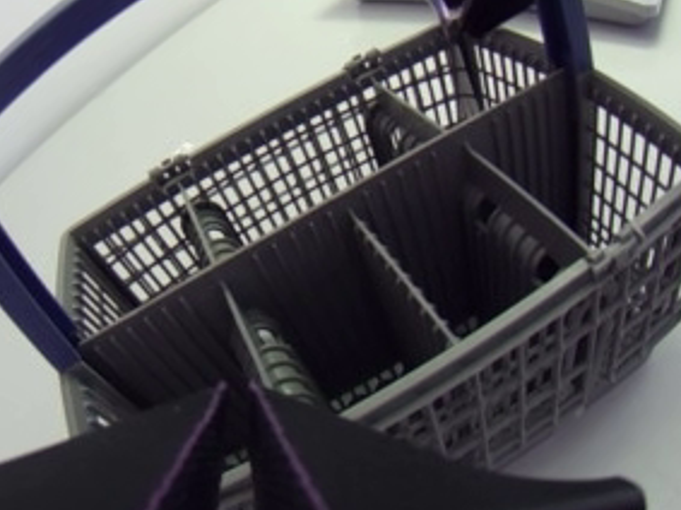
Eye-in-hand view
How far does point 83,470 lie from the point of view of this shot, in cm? 5.6 centimetres
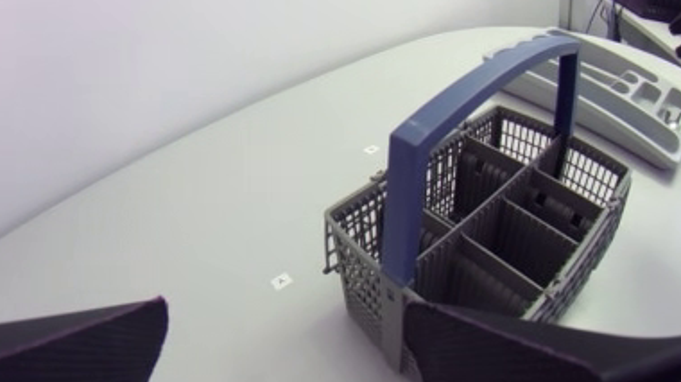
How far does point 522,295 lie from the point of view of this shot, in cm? 23.7 centimetres
